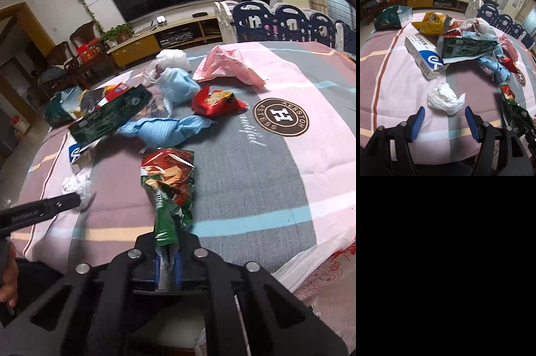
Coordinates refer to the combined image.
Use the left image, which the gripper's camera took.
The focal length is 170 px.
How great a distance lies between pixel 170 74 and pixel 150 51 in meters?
2.081

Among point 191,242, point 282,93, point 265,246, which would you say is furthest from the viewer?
point 282,93

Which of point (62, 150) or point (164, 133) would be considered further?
point (62, 150)

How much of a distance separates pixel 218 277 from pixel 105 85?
580mm

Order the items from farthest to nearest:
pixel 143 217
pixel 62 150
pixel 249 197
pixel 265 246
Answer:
pixel 62 150
pixel 143 217
pixel 249 197
pixel 265 246

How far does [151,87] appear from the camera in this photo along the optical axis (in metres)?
0.327

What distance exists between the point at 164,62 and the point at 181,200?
0.941 feet

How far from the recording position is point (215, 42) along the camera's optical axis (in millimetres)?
1612

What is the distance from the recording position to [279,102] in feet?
0.648

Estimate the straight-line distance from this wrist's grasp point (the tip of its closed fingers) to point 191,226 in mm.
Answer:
32

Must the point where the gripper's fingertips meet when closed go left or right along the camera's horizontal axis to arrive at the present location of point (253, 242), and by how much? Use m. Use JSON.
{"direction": "right", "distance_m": 0.073}

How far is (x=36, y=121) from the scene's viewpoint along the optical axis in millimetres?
2842

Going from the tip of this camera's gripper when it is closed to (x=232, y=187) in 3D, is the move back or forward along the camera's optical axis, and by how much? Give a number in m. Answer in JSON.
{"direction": "forward", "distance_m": 0.031}

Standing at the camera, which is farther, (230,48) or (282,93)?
(230,48)

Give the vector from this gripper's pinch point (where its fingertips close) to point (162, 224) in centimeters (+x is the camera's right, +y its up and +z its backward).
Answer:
(-0.3, 0.7, 2.7)

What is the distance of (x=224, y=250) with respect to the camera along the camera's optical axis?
0.133 meters

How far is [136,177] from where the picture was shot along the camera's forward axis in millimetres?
205

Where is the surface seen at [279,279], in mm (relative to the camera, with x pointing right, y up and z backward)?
(81, -79, -97)

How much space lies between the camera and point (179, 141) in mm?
197

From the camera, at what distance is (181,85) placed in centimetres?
22.6

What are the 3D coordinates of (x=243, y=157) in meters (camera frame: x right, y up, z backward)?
(0.072, 0.022, -0.174)

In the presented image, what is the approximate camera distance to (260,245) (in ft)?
0.409

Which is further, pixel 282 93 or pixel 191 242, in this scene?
pixel 282 93

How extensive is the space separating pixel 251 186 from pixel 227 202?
0.092 ft

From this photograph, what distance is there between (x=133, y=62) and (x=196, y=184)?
2402 mm

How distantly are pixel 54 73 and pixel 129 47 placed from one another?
1.260m

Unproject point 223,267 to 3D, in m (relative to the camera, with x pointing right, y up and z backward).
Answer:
(0.023, -0.044, -0.072)
